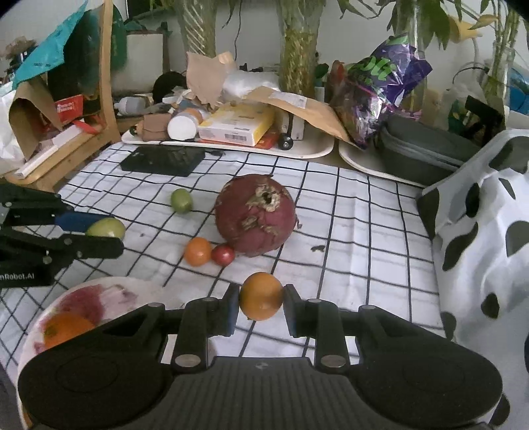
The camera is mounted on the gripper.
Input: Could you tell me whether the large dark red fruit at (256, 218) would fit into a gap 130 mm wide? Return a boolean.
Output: true
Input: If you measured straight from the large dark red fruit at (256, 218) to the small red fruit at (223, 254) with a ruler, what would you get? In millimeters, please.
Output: 54 mm
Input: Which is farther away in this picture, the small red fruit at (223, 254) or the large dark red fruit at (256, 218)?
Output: the small red fruit
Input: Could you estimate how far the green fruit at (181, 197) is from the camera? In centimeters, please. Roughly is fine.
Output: 28 cm
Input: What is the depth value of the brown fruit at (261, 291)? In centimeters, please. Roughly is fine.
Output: 13 cm
